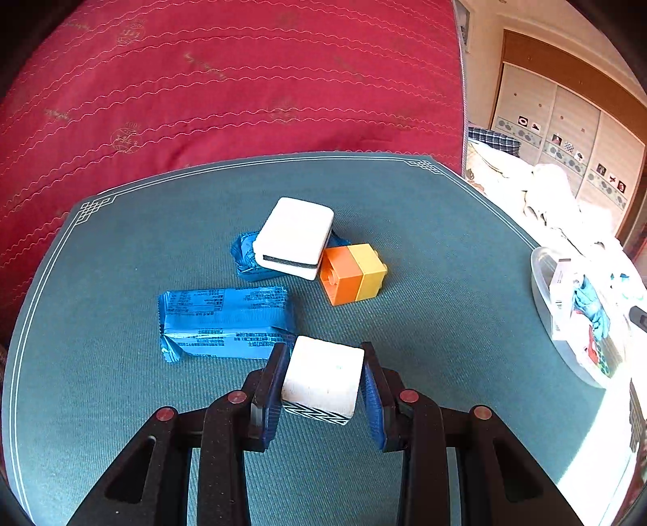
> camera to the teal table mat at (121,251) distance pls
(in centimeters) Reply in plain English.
The estimated depth of the teal table mat at (121,251) from the camera is 20.6 cm.
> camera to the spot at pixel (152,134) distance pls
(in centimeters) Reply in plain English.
The estimated depth of the spot at pixel (152,134) from the camera is 31.0 cm.
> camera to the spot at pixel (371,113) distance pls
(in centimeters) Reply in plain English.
The estimated depth of the spot at pixel (371,113) from the camera is 46.9 cm.
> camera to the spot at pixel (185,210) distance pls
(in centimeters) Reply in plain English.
The estimated depth of the spot at pixel (185,210) from the camera is 26.2 cm.
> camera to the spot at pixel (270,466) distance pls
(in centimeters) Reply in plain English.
The estimated depth of the spot at pixel (270,466) from the camera is 10.9 cm.
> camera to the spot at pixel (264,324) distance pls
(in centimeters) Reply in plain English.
The estimated depth of the spot at pixel (264,324) from the camera is 14.5 cm.
